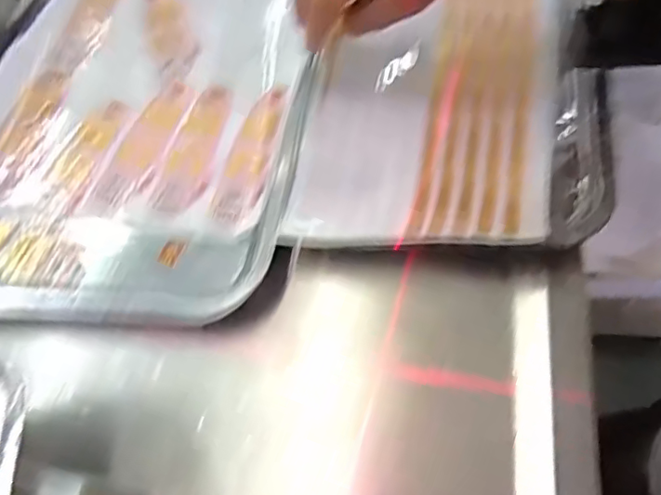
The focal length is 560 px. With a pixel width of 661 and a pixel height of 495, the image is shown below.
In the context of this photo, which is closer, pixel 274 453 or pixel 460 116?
pixel 274 453

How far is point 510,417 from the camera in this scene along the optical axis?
0.291 metres

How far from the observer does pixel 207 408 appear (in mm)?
337

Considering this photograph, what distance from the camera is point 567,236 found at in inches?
12.42

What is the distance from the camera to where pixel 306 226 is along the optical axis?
36.0 cm

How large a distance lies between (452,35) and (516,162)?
0.145 m

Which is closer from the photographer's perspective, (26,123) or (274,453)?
(274,453)

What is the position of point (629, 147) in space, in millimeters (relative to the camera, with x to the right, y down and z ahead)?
(531, -178, 943)

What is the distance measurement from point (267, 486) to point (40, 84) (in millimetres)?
374

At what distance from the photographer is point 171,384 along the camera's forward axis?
343mm

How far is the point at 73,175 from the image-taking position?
1.470 feet

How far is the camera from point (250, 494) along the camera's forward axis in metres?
0.306

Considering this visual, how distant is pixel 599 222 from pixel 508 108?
120 mm

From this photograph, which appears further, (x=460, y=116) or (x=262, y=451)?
(x=460, y=116)

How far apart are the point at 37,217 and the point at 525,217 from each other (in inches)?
13.43

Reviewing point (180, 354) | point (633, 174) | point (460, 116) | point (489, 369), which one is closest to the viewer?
point (489, 369)

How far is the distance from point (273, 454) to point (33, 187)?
0.914ft

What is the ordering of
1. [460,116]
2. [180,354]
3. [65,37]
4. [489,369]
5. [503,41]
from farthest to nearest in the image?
[65,37] → [503,41] → [460,116] → [180,354] → [489,369]

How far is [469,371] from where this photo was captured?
310 mm

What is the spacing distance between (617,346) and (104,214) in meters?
0.856

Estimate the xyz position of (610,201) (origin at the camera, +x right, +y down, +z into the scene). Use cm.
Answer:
(16.8, -2.8, 31.8)

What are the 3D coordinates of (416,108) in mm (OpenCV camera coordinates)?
(68, -106, 435)

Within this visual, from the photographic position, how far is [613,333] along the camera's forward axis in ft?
3.030
